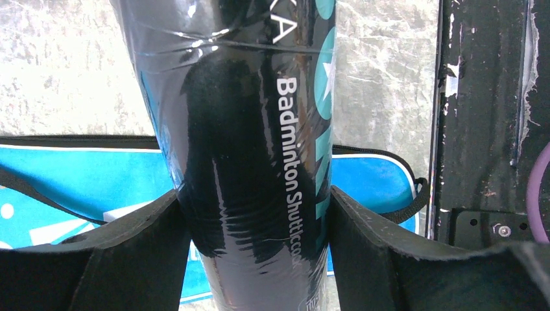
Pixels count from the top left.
<question>The spot at pixel (403, 22) and the spot at pixel (87, 127): distance?
[A] 0.339 m
[B] 0.168 m
[C] 0.683 m</question>
<answer>A</answer>
<question>Along the viewing direction, how far away is the spot at pixel (32, 144)?
[A] 0.185 m
[B] 0.074 m
[C] 0.293 m
[D] 0.117 m</question>
<answer>C</answer>
<question>Determine whether the spot at pixel (87, 127) is positioned at a distance of less than 0.6 m from the camera.
[A] No
[B] Yes</question>
<answer>B</answer>
<question>Estimate the camera's range to the spot at pixel (148, 250).
[A] 0.131 m
[B] 0.091 m</question>
<answer>B</answer>
<question>Of the spot at pixel (324, 41) and the spot at pixel (118, 61), which sits deeper in the scene?
[A] the spot at pixel (324, 41)
[B] the spot at pixel (118, 61)</question>
<answer>B</answer>
<question>Guess how far the spot at pixel (403, 22) is from the lens.
[A] 0.135 m
[B] 0.261 m
[C] 0.505 m
[D] 0.069 m</question>
<answer>B</answer>
